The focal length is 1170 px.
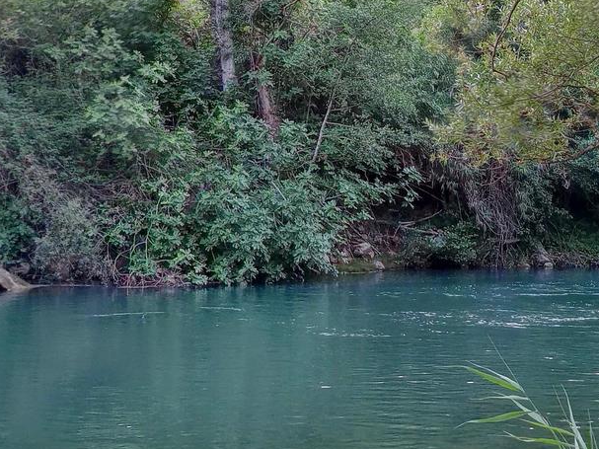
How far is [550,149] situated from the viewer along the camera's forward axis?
34.3ft

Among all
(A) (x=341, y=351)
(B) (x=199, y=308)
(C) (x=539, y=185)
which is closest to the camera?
(A) (x=341, y=351)

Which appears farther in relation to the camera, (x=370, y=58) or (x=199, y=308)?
(x=370, y=58)

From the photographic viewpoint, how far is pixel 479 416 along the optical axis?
34.1ft

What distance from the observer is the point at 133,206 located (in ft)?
80.7

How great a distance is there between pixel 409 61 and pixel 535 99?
17.3 m

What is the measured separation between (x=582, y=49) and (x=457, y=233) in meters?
19.7

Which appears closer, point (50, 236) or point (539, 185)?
point (50, 236)

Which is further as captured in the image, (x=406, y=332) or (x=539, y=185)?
(x=539, y=185)

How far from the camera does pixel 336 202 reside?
86.8 ft

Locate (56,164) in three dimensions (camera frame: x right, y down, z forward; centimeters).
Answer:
(-510, -128, 2499)

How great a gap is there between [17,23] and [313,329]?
41.2 ft

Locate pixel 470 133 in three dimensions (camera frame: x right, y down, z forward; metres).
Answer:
(1.67, -0.89, 11.38)

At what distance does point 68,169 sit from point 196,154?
2.73 metres

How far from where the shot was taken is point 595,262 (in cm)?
3187

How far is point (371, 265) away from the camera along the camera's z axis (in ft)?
92.9

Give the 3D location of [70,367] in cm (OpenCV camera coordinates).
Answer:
(-252, 158, 1323)

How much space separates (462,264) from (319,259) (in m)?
6.31

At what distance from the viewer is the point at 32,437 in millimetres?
9630

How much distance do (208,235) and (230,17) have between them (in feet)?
18.8

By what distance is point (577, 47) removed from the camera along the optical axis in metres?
10.3

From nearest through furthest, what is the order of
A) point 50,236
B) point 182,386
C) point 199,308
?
point 182,386 → point 199,308 → point 50,236

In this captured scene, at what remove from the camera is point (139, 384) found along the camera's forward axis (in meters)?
12.2
